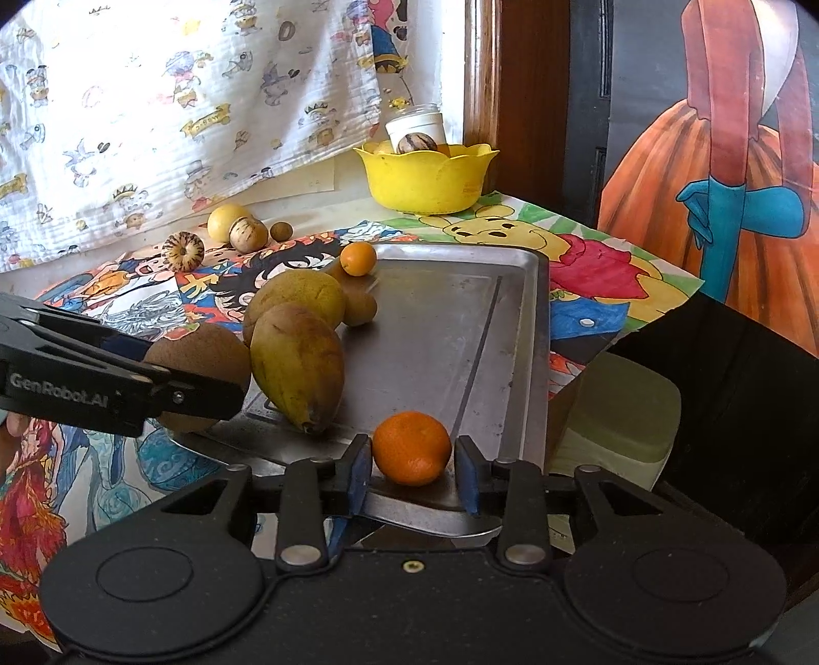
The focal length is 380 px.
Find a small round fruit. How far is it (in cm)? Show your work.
Pixel: (410, 444)
Edges: (411, 411), (411, 485)
Size in pixels = 485 - 411 = 74 px
Actual size ≈ 2.8 cm
Depth = focal length * actual size / size in pixels = 380 * 2.8 / 74 = 14.4 cm
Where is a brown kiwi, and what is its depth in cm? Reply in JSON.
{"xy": [211, 352], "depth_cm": 16.6}
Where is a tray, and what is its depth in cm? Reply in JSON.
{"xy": [456, 342], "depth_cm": 25.9}
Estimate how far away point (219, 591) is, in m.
0.043
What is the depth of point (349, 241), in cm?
45.4
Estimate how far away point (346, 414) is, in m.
0.206
